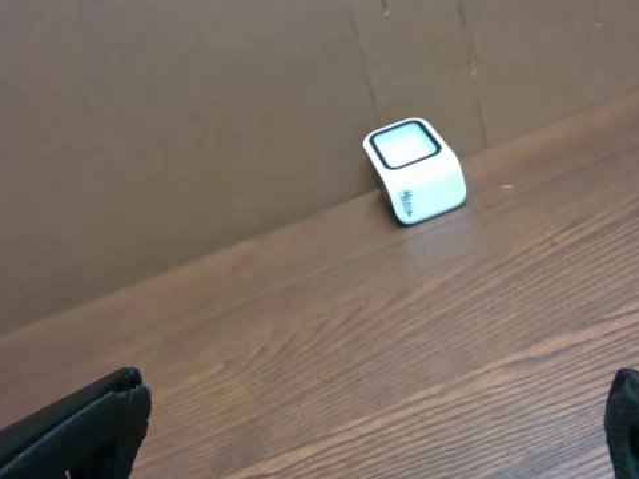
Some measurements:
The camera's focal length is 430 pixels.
**Question:** Depth estimate for the spot at (447,277), please. Answer in mm.
**Answer:** 397 mm.

**Question:** Check whether the distance from the camera to the spot at (205,72) is below 1000 mm. (yes/no)
**Answer:** Yes.

**Question:** Looking at this photo, what's the depth of the brown cardboard wall at (201,121)? Answer in mm.
**Answer:** 575 mm.

**Question:** How far is the spot at (637,451) from where the picture was taken? Answer in mm.
**Answer:** 78 mm.

**Question:** distance from camera to the spot at (29,254)? Answer in mm.
**Answer:** 631 mm.

**Question:** How far away from the viewer does the spot at (412,318) sit? Answer in mm.
**Answer:** 367 mm.

**Question:** The spot at (113,435) — depth? Answer in mm.
**Answer:** 88 mm.

**Question:** Need depth of the spot at (85,398) from the camera. Answer in mm.
**Answer:** 82 mm.

